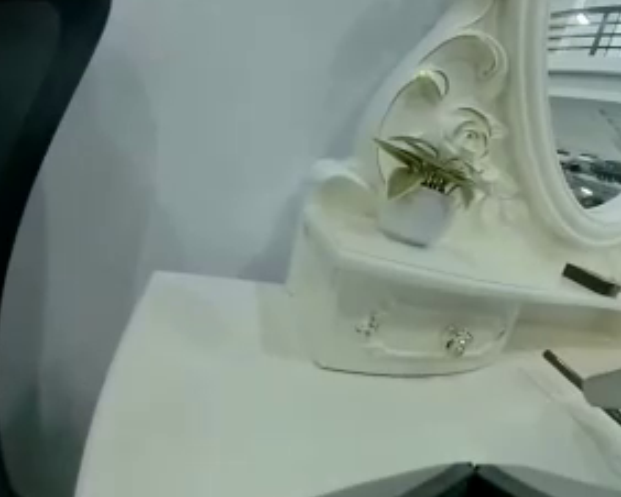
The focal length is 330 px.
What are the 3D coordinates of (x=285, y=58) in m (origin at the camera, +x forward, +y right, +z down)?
(0.338, -0.036, -0.187)

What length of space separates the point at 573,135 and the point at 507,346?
4.102 meters

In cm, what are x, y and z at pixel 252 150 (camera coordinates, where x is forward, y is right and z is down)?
(36.3, -6.1, -9.8)

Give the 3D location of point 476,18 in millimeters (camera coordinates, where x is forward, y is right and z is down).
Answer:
(261, 130, -224)

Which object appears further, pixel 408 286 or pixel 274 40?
pixel 274 40

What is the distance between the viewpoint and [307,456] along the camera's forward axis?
0.520 feet

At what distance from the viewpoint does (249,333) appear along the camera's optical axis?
0.264 metres

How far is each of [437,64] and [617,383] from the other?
0.303 metres

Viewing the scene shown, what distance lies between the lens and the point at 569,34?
314.8cm

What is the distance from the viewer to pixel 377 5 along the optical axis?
0.324 meters

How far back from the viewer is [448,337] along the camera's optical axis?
21.1cm

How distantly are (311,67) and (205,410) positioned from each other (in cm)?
31.5

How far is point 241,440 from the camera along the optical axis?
0.165m

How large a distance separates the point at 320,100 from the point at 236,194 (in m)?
0.127

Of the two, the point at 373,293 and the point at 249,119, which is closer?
the point at 373,293

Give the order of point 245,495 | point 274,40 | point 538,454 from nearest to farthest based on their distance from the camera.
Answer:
point 245,495
point 538,454
point 274,40

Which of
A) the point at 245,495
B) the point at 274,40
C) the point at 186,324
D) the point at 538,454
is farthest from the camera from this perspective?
the point at 274,40

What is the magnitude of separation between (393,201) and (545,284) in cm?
16.3

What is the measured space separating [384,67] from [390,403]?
1.082 ft

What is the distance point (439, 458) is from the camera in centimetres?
15.7

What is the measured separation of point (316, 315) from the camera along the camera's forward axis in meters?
0.240

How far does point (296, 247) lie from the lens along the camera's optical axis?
333 millimetres

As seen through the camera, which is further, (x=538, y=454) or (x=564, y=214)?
(x=564, y=214)
